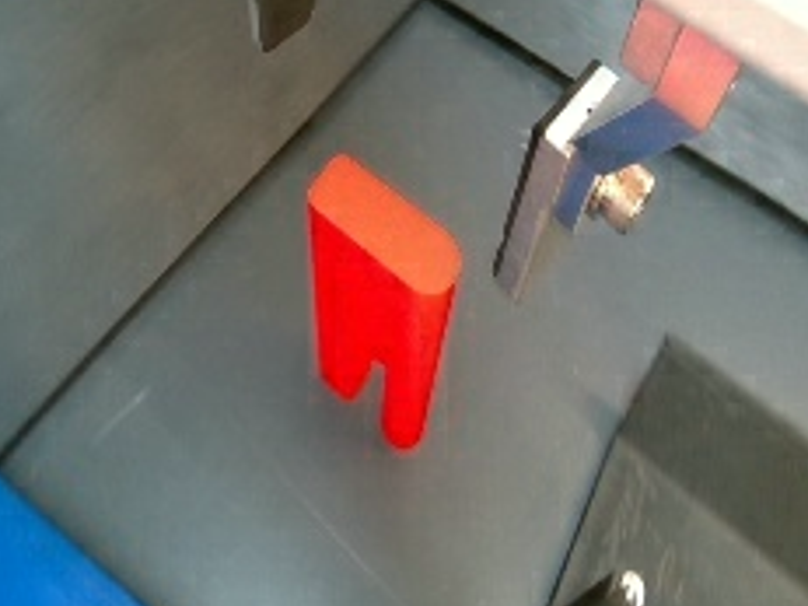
how far away is the thick blue slotted board from the camera in this shot
(in cm)

17

The red block at (386, 274), length end to end in cm?

10

Give me the direct distance from the thick blue slotted board at (15, 586) to the red block at (386, 274). (in cm)

14

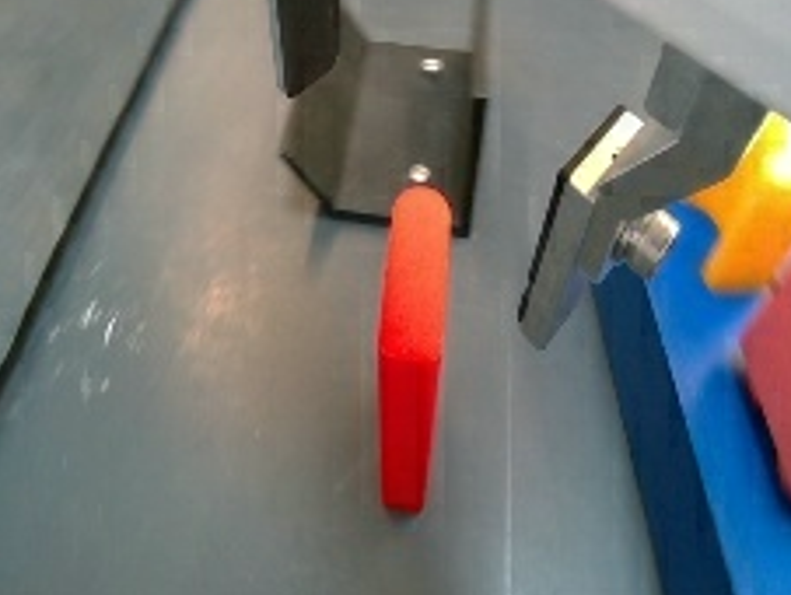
how far away is the red block at (418, 264) from the camera in this shot
(in cm)

18

Give me the direct distance from the blue board at (747, 579) to the red block at (418, 264). (in cm)

13

